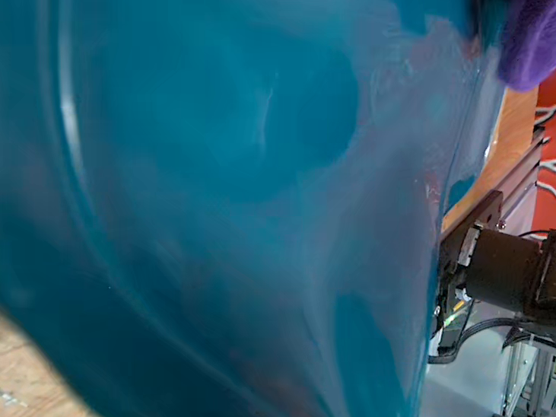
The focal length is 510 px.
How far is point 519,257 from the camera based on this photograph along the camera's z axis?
0.407m

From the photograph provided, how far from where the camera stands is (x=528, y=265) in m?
0.401

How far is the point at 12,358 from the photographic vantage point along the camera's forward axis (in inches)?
5.95

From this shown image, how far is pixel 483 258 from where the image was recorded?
16.55 inches

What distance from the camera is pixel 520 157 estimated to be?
22.53 inches

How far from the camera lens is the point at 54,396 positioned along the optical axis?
0.535 feet

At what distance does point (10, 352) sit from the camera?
15.0cm

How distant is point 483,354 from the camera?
2.072ft
